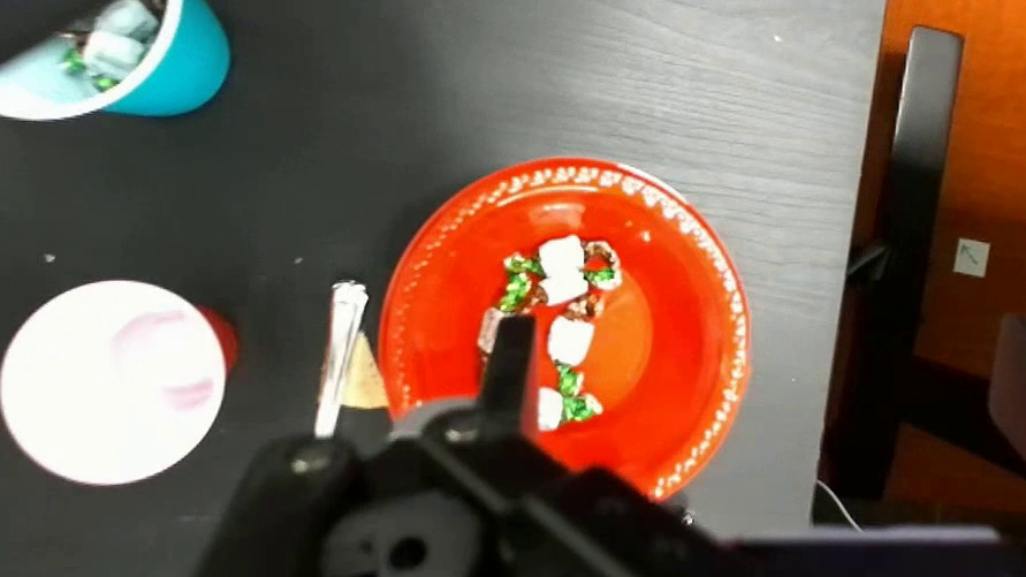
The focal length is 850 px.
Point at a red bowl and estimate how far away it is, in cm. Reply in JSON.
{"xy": [696, 295], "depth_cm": 42.1}
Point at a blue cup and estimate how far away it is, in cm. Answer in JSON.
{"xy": [197, 58], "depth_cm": 36.9}
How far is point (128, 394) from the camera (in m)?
0.386
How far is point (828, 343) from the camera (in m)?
0.473
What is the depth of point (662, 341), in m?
0.447
